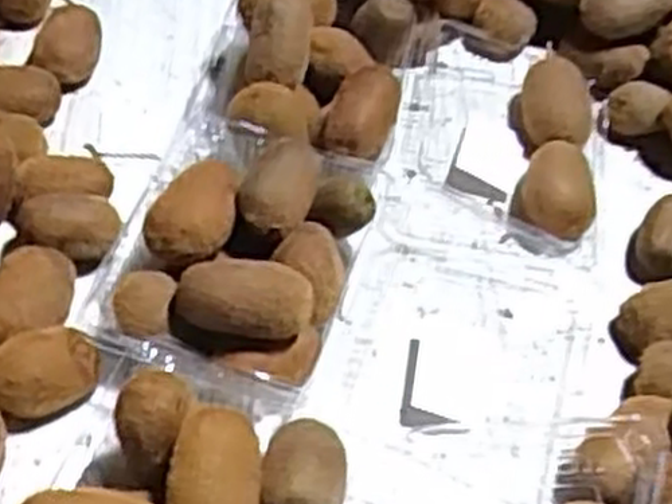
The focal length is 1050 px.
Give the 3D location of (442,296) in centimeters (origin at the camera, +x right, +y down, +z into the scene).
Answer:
(6.2, 2.6, 61.3)

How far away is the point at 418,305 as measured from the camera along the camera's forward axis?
1.970 feet

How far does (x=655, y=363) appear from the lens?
0.576 meters

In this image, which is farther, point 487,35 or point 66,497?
point 487,35

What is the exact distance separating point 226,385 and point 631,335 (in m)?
0.244

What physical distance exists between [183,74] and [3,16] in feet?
0.423

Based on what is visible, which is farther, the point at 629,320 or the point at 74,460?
the point at 629,320

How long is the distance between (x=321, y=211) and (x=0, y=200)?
17.9 centimetres

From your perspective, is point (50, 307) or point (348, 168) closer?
point (50, 307)

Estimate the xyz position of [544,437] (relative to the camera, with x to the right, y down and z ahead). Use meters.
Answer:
(0.109, 0.097, 0.558)

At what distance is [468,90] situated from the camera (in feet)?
2.442

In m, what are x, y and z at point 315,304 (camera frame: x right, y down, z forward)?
(-0.011, 0.027, 0.538)

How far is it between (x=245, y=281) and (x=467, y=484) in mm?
152

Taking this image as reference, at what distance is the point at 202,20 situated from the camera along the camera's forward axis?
0.725 meters

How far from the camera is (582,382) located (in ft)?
1.958

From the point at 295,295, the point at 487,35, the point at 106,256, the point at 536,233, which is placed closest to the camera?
the point at 295,295

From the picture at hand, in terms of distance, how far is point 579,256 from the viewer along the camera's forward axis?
654mm

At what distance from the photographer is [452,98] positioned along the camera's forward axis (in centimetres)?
73.7

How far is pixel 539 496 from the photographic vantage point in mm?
529

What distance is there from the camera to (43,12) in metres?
0.699

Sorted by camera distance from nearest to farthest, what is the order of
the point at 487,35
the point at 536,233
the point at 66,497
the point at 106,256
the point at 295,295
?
the point at 66,497 < the point at 295,295 < the point at 106,256 < the point at 536,233 < the point at 487,35

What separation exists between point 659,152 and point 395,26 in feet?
0.659

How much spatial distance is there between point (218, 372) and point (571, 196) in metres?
0.256
